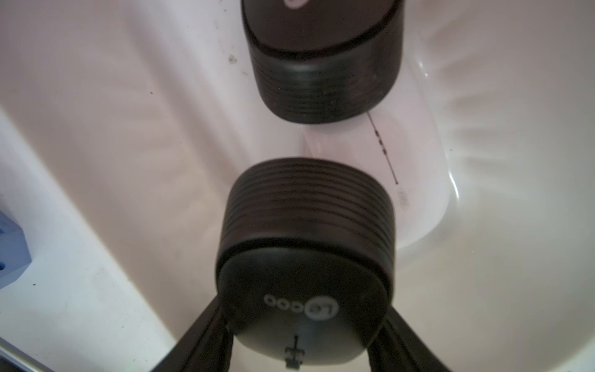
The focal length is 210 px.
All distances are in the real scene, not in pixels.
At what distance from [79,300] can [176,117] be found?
15.9 cm

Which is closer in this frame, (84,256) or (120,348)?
(84,256)

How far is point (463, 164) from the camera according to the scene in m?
0.123

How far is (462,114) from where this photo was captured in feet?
0.381

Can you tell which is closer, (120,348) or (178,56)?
(178,56)

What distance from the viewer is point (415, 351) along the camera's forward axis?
6.1 cm

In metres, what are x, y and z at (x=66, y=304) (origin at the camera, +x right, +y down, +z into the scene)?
(-0.179, 0.088, 0.160)

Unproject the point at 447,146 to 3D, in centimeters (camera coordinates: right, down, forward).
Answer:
(8.6, -2.0, 12.1)

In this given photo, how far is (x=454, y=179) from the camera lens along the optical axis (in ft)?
0.412

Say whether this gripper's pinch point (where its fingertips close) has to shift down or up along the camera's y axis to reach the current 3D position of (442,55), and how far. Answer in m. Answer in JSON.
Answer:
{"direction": "up", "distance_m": 0.114}

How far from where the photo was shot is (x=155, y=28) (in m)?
0.109

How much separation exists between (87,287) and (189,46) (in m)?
0.178

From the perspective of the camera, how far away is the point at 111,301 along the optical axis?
15.8 cm

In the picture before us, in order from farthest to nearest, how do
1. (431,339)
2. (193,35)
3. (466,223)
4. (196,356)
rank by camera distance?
(431,339) > (466,223) > (193,35) > (196,356)

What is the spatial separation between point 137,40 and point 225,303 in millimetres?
130

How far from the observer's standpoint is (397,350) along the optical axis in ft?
0.215

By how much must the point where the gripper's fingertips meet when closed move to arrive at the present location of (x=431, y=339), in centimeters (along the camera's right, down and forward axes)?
(10.0, 6.0, 6.1)

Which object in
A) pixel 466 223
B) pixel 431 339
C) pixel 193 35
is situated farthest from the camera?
pixel 431 339

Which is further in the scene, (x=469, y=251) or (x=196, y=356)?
(x=469, y=251)

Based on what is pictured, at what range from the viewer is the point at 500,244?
0.136 meters

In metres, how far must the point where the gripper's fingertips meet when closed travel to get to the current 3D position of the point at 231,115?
0.098

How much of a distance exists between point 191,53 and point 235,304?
11.7cm

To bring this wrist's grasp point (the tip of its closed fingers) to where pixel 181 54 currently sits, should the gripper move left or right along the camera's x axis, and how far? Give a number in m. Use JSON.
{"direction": "left", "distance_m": 0.064}

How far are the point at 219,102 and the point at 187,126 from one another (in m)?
0.024

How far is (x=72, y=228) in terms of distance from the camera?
0.143m

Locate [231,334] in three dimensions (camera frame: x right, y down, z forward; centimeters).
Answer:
(-2.9, 6.0, 8.8)

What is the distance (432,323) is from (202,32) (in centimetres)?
23.1
